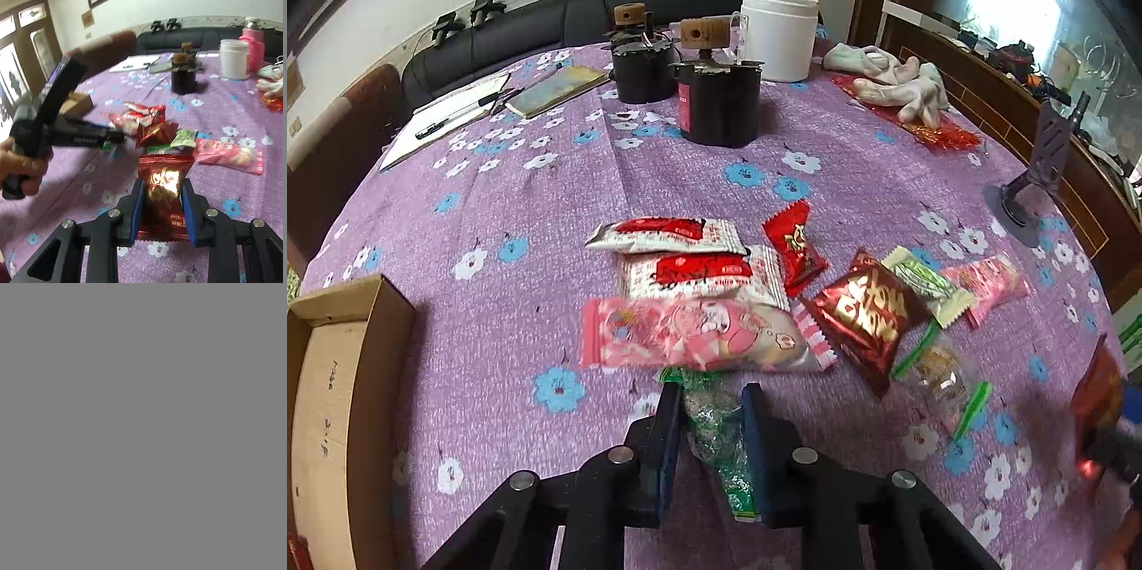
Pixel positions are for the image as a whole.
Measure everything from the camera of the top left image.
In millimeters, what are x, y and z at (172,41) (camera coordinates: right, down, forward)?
(272, -995, 1308)

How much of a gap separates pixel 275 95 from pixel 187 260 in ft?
1.11

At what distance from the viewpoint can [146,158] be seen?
134 millimetres

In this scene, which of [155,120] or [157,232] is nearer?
[157,232]

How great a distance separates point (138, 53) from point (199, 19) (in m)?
0.79

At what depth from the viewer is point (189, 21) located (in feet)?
4.14

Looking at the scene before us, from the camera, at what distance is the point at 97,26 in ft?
6.38

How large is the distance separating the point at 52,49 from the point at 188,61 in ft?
11.81

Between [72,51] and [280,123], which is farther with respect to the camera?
[72,51]

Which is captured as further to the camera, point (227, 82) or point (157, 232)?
point (227, 82)

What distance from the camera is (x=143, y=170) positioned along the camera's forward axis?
12.5cm

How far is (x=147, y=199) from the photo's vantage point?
10.9 cm

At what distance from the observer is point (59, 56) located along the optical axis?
2793mm

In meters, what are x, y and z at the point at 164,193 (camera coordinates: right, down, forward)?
(0.016, 0.037, 0.106)

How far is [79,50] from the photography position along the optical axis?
1.27 metres

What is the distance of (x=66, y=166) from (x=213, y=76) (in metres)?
0.42

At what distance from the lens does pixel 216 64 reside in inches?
15.32
